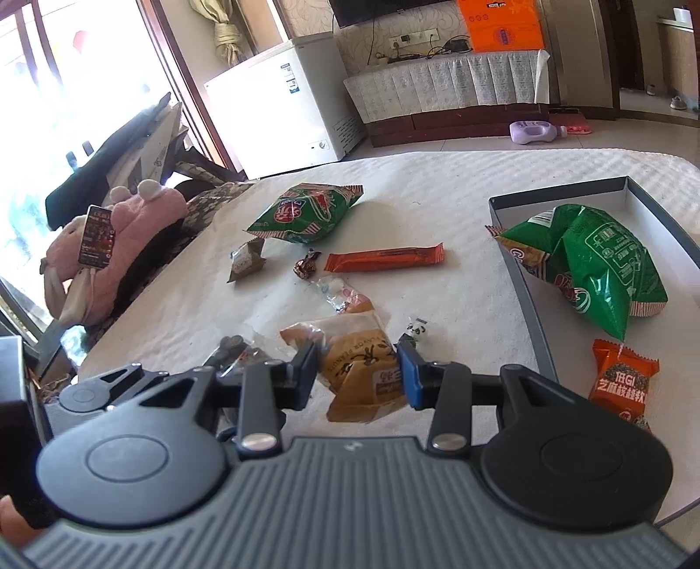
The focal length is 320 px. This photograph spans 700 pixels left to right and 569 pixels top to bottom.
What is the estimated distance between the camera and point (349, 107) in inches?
80.51

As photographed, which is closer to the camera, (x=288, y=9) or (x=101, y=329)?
(x=101, y=329)

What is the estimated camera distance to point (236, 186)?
2.552 feet

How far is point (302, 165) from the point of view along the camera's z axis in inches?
83.90

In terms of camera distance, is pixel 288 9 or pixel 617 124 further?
pixel 288 9

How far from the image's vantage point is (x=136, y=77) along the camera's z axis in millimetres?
1610

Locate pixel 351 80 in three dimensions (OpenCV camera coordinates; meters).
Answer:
(-0.029, -1.157, 1.778)

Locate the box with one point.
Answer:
(525, 279)

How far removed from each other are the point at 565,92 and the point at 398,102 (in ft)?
3.685

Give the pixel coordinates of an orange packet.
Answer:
[621,384]

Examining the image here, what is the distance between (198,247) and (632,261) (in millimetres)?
614

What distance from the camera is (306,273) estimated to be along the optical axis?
1.148ft

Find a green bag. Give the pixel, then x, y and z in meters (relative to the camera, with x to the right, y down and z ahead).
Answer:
(603, 272), at (0.142, 0.003, 0.147)

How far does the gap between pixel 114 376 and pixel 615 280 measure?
34.3cm

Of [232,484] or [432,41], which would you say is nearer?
[232,484]

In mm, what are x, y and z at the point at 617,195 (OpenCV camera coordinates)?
(279, -76, 257)

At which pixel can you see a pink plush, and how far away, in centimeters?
(122, 227), 54.4 centimeters

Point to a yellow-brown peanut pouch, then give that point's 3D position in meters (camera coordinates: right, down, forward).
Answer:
(367, 394), at (0.004, 0.051, 0.123)

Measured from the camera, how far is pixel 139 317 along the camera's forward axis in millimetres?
437

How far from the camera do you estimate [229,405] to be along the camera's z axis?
0.084 m

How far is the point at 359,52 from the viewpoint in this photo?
6.504ft

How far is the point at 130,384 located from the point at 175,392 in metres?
0.169
